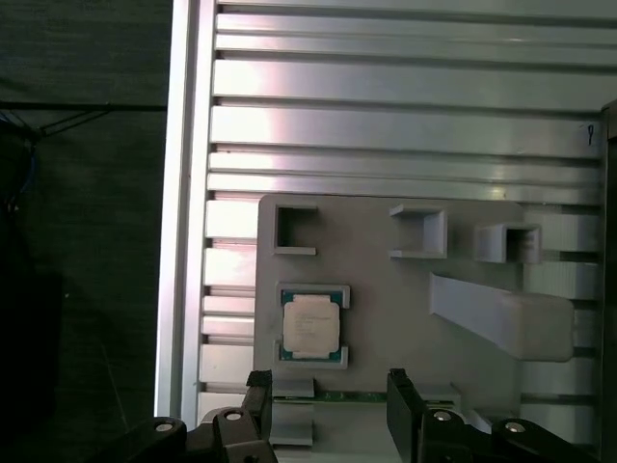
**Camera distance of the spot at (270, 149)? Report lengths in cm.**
32.2cm

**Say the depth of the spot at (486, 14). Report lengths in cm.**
32.3cm

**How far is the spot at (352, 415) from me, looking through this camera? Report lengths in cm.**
30.7cm

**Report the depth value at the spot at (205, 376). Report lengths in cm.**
31.5cm

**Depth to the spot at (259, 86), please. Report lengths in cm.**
32.2cm

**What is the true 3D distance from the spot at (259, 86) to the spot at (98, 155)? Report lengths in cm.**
107.2cm

